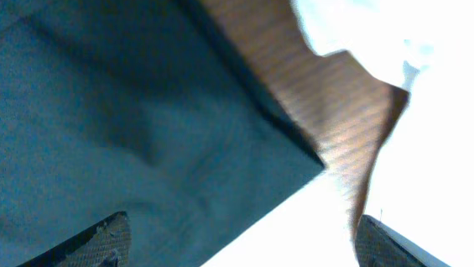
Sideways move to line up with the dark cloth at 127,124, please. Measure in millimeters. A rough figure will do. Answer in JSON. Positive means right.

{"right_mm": -48}

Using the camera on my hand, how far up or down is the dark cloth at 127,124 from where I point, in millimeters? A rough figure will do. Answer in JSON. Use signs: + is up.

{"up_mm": 28}

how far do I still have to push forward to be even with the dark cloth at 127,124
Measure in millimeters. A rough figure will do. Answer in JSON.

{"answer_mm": 33}

